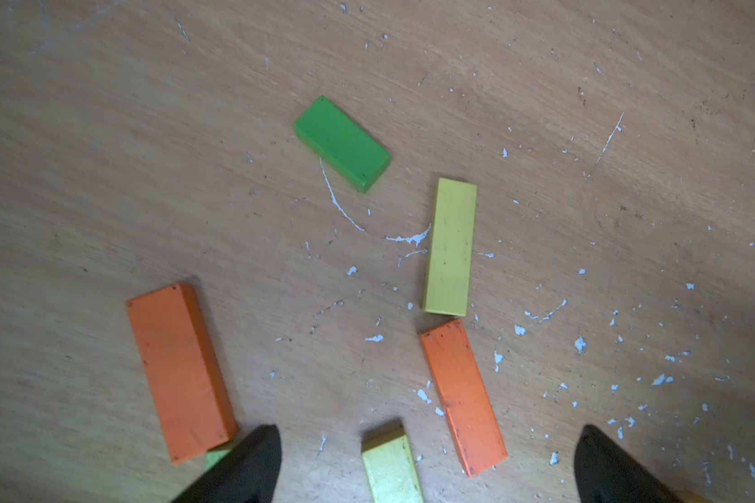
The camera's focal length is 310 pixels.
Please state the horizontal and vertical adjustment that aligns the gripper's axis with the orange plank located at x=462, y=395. 0.027 meters right, 0.068 meters down.
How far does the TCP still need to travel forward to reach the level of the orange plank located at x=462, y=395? Approx. 0.078 meters.
